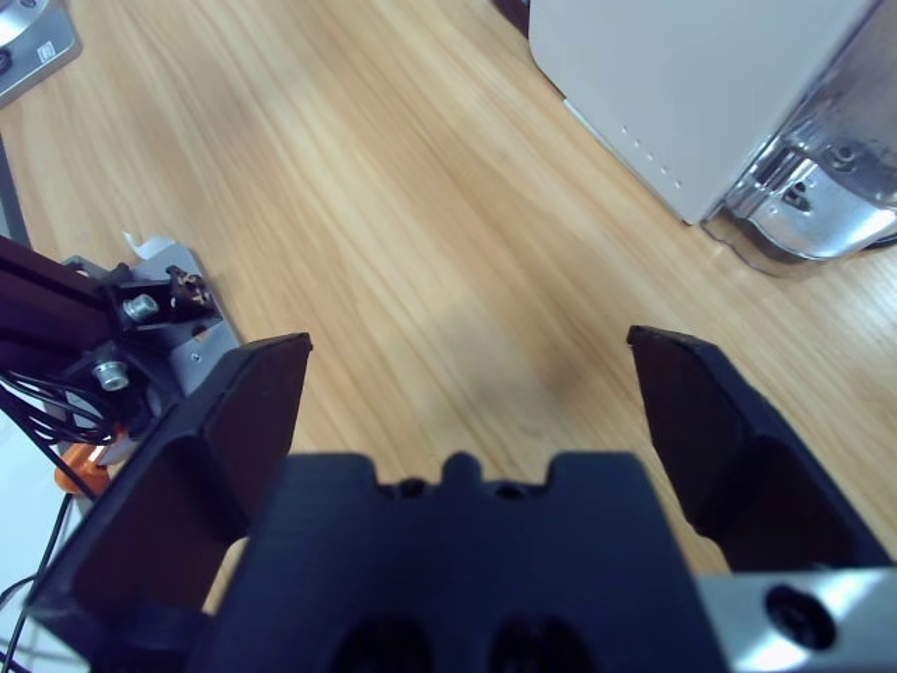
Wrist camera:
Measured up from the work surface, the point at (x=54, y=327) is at 7.1 cm.
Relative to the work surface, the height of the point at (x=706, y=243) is 0.0 cm.
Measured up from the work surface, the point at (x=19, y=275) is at 9.3 cm.
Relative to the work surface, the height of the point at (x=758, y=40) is 10.9 cm.
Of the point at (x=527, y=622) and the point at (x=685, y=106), the point at (x=527, y=622) is higher.
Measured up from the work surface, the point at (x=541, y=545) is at 18.7 cm.
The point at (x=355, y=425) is 0.0 cm above the work surface.
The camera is 24.0 cm above the work surface.
